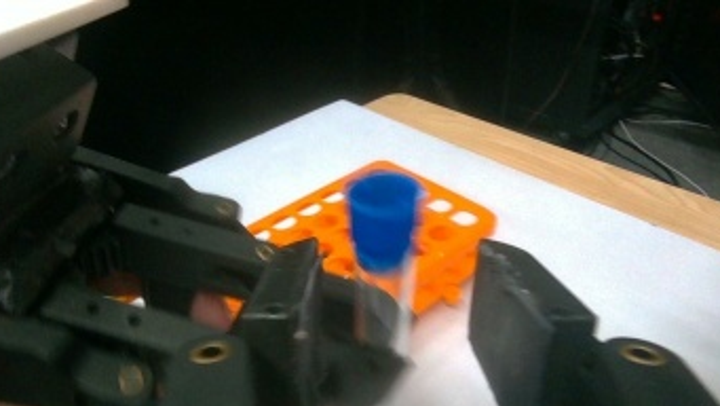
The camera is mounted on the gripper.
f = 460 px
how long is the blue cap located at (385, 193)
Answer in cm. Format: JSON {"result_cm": 2.1}
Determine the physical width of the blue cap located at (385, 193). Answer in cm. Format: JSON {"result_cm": 1.3}
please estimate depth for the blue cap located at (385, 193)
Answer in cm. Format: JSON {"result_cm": 9.8}
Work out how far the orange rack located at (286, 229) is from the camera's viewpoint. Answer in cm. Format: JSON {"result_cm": 32.4}
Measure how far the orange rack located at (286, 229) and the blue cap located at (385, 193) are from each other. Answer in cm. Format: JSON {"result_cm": 23.2}
